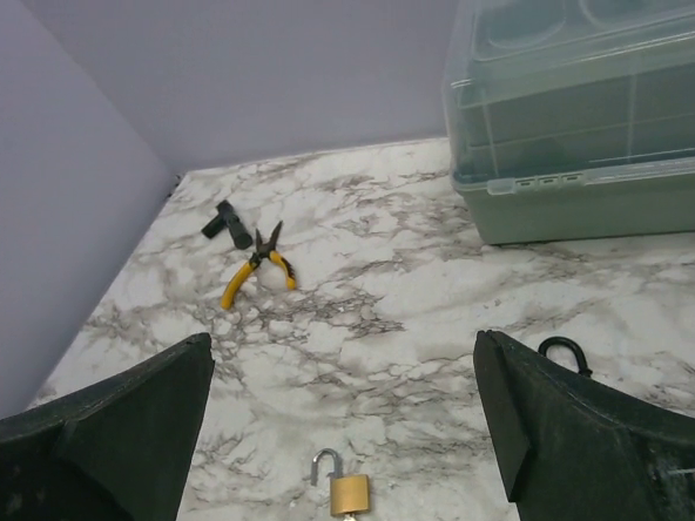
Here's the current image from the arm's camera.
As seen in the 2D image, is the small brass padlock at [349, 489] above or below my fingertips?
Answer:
In the 2D image, the small brass padlock at [349, 489] is below the fingertips.
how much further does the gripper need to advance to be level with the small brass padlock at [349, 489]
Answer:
Roughly 4.6 centimeters ahead of the tips.
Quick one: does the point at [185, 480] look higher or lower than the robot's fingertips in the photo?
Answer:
In the photo, the point at [185, 480] appears lower than the robot's fingertips.
